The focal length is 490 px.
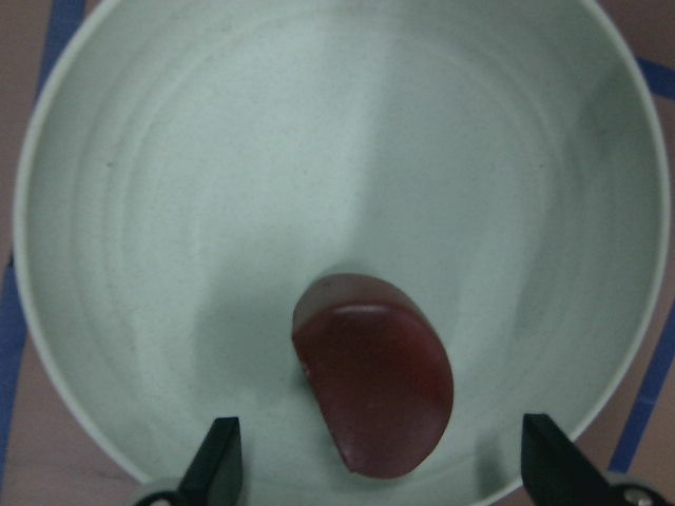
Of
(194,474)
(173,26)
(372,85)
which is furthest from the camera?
(372,85)

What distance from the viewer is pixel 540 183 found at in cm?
17.0

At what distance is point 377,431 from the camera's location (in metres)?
0.146

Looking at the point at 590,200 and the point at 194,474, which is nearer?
the point at 194,474

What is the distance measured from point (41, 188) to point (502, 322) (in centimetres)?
15.6

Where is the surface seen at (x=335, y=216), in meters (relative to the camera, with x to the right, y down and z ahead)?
(-0.002, -0.012, 0.166)

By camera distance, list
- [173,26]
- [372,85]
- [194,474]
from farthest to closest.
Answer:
[372,85], [173,26], [194,474]

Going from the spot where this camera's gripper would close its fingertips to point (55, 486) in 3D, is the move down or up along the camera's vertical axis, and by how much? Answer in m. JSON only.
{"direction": "down", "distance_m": 0.028}

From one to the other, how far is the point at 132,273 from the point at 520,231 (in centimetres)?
13.3

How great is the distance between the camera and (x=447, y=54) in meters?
0.158

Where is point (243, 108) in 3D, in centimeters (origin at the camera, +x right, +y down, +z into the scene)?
(-3.2, -4.6, 15.5)

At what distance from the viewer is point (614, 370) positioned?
16.8 centimetres

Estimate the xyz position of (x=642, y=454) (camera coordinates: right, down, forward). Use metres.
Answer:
(0.127, 0.085, 0.204)

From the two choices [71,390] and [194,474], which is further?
[71,390]

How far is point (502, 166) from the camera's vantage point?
16.8cm

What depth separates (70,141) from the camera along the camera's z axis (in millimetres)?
138

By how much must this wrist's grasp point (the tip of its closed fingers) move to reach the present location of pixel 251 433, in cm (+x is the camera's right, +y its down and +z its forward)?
(-4.4, 0.7, 1.5)

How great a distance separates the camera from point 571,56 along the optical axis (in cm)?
15.0

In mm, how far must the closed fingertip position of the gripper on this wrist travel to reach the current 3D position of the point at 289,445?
38

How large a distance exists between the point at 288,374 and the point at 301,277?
3.6 centimetres

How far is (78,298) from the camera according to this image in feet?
0.490

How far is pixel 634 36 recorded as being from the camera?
0.553 feet

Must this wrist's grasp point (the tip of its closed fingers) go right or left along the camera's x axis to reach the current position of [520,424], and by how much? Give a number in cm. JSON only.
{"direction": "right", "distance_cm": 5.3}

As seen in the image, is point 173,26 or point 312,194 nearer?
point 173,26

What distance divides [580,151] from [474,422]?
10.4 centimetres

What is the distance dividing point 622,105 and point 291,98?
0.103 meters

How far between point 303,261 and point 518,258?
0.077 meters
